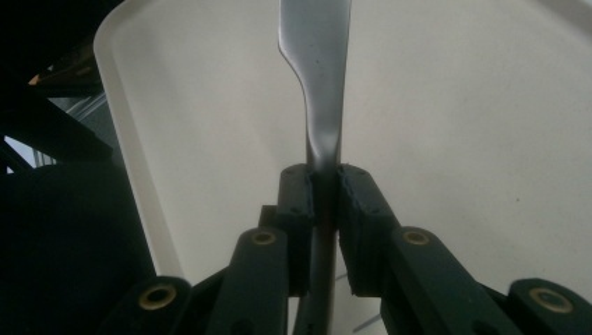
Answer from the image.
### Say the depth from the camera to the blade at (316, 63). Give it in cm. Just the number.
8.7

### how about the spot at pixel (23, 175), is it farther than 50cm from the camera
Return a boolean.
False

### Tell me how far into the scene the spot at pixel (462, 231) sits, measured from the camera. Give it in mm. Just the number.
143

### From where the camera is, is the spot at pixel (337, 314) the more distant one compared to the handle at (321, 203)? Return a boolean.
True

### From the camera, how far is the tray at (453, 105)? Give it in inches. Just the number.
6.4

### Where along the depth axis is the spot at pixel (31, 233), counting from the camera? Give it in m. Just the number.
0.233

